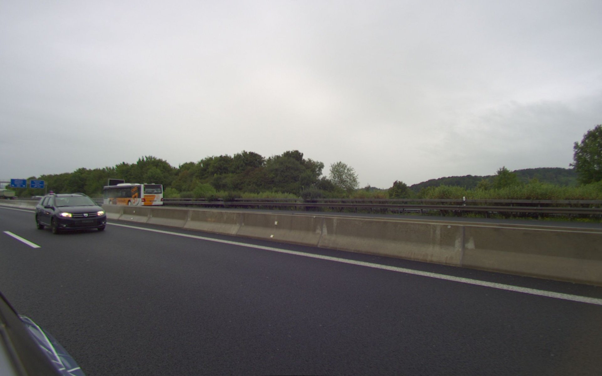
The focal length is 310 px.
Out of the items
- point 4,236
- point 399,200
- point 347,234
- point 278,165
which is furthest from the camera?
point 278,165

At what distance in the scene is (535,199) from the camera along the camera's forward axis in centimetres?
1819

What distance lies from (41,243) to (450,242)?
11656 mm

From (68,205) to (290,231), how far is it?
11.4 meters

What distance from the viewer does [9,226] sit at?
604 inches

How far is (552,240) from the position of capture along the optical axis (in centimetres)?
537

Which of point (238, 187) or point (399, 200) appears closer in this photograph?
point (399, 200)

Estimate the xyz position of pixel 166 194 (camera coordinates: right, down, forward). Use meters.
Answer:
(-14.63, 0.86, 35.25)

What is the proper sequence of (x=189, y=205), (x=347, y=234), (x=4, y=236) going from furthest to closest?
(x=189, y=205) > (x=4, y=236) > (x=347, y=234)

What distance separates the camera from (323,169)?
7269 cm

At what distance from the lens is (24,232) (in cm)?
1246

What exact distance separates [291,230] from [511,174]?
1682 inches

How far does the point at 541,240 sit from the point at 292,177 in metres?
62.2

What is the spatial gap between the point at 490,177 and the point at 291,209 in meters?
36.8

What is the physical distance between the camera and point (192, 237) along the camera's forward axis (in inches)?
421

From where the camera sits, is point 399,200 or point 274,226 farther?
point 399,200

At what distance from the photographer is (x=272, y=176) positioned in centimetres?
6672

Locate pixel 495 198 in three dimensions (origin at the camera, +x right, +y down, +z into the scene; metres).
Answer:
(12.48, 0.72, 19.59)

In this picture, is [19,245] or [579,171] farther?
[579,171]

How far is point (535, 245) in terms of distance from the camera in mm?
5478

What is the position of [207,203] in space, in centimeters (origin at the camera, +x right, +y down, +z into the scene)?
(-1112, 200, 3891)

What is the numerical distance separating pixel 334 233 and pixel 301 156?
67085 millimetres

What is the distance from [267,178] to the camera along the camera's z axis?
6761cm
